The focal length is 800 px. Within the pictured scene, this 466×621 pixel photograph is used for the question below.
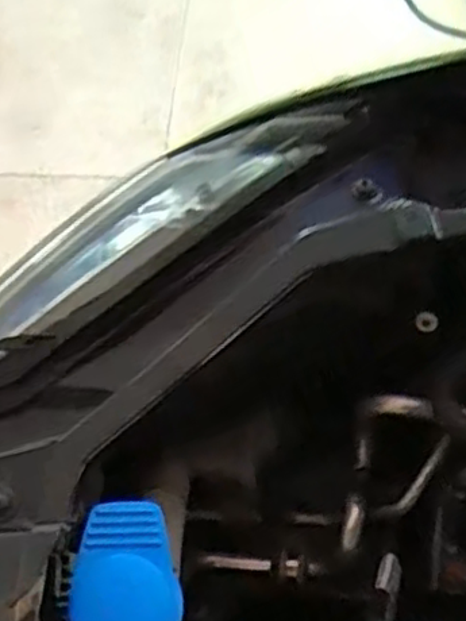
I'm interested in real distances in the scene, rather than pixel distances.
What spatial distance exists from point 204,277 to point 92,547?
18.1cm

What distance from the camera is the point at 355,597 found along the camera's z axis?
63.2cm

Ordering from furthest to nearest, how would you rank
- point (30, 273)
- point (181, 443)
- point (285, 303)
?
1. point (181, 443)
2. point (30, 273)
3. point (285, 303)

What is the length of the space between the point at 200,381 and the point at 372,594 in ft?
0.826

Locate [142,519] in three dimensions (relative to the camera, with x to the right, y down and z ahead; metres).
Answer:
(-0.052, 0.119, 0.450)

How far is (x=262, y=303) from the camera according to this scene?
492 mm

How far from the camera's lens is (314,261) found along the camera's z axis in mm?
497

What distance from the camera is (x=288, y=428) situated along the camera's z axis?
0.643 metres

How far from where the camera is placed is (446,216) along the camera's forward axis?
0.496 metres

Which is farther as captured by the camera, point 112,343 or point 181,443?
point 181,443

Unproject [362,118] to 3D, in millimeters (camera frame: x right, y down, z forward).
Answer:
(86, -128, 541)

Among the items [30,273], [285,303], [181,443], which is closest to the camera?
[285,303]

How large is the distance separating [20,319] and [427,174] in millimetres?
280

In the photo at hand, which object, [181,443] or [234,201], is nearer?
[234,201]

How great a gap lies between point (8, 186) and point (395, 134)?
3.849ft

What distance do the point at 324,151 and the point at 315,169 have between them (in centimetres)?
1.4

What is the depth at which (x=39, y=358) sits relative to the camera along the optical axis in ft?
1.696

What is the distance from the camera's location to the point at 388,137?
1.729ft

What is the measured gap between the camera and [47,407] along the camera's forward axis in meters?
0.500

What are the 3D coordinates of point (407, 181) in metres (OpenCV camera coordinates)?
(0.112, -0.082, 0.516)

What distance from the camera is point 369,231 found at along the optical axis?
505 millimetres

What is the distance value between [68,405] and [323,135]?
0.795ft

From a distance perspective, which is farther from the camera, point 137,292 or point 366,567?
point 366,567
